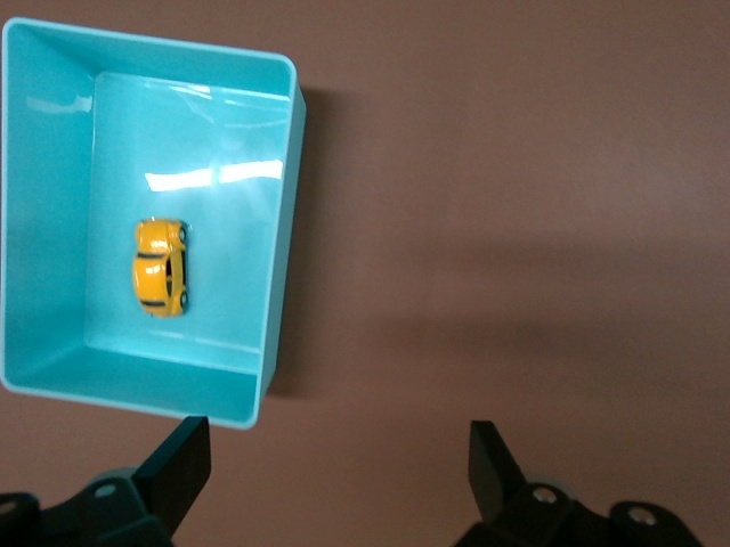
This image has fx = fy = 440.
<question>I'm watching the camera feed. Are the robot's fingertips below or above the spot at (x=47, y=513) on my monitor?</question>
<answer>above</answer>
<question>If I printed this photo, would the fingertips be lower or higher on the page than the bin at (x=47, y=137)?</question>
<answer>lower</answer>
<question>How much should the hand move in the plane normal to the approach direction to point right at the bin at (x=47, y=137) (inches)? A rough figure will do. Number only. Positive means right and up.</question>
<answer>(-12, 7)</answer>
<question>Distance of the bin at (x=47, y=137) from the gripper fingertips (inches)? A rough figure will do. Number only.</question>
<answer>17</answer>
